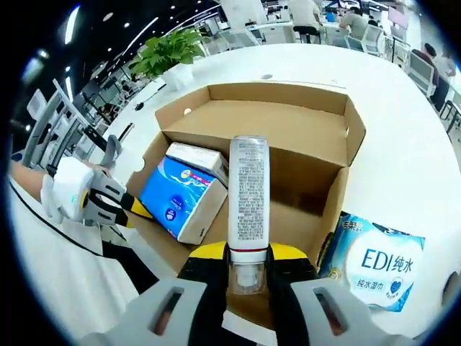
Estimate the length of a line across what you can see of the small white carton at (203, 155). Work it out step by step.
True size ~ 3.1 cm
Edge pixels: (197, 168), (207, 148)
Size in the image = sqrt((207 - 197)**2 + (168 - 148)**2) = 22 px
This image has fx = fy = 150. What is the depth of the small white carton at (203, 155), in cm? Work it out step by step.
Distance from the camera = focal length * true size / size in the image = 150 * 3.1 / 22 = 21.1 cm
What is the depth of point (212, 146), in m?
0.205
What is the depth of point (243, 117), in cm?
22.3
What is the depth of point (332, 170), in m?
0.128
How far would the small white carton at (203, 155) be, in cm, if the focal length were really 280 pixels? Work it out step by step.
Distance from the camera = focal length * true size / size in the image = 280 * 3.1 / 22 = 39.5 cm
